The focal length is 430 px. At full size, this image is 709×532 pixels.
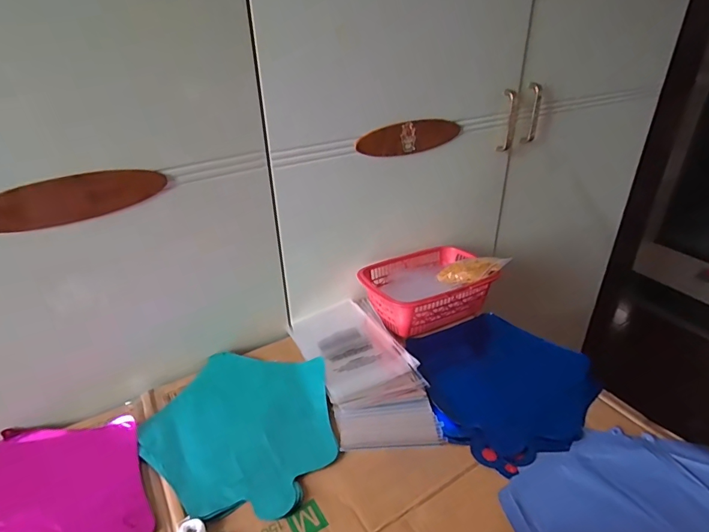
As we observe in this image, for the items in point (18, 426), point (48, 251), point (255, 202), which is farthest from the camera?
point (255, 202)

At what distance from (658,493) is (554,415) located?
12.0 cm

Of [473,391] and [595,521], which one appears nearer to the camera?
[595,521]

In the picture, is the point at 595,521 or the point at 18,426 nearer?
the point at 595,521

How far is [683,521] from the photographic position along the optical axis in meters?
0.426

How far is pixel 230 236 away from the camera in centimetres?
73.1

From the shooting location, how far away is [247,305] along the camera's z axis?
71.3 cm

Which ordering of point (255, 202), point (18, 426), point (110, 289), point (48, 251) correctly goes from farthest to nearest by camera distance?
point (255, 202)
point (110, 289)
point (48, 251)
point (18, 426)

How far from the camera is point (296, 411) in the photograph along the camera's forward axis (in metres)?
0.533

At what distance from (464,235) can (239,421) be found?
1.727ft

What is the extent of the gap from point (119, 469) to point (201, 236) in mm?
366

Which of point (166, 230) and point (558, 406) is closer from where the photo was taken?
point (558, 406)

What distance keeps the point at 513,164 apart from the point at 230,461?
2.301 feet

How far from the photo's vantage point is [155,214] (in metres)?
0.690

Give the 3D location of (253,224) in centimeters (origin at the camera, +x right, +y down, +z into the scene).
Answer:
(-17.3, -7.1, 73.4)

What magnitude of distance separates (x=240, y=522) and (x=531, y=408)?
1.195ft

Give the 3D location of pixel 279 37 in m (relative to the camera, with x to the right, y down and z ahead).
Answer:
(-0.153, -0.469, 0.879)

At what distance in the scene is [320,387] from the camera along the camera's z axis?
56.4 cm

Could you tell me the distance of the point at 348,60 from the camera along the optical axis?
2.884 ft

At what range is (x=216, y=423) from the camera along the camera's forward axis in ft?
1.728

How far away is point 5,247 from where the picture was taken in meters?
0.553

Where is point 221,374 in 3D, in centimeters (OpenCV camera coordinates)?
(-18.8, 15.4, 60.5)

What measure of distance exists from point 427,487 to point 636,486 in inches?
8.77
